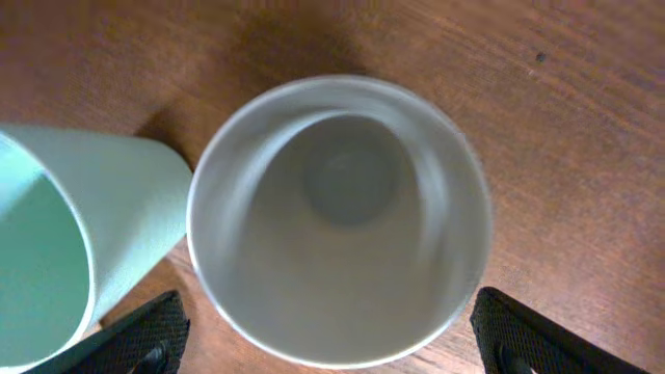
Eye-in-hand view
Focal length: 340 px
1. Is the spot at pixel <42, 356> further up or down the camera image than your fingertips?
Down.
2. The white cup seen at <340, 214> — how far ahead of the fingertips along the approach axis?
About 7.1 cm.
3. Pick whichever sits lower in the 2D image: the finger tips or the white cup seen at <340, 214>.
The finger tips.
